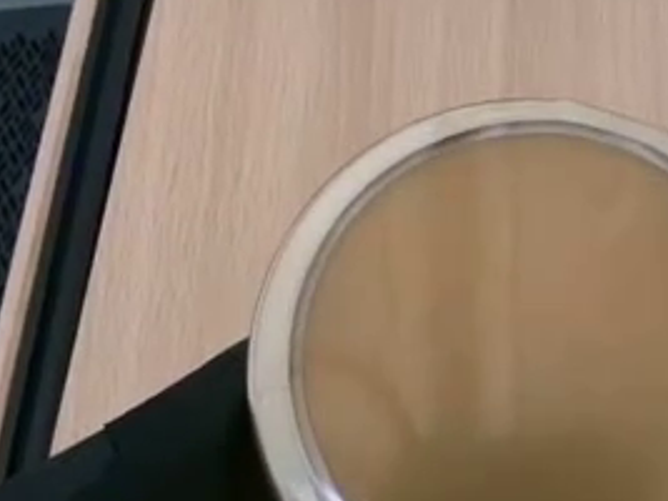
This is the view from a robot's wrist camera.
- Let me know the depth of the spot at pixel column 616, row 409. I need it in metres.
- 0.080 meters.
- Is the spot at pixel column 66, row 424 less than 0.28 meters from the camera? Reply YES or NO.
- YES.
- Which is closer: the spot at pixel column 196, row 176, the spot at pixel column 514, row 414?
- The spot at pixel column 514, row 414.
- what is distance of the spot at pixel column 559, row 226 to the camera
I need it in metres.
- 0.089 meters.
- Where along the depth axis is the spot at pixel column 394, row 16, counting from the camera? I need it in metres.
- 0.230 meters.
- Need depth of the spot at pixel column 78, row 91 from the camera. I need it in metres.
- 0.416 meters.
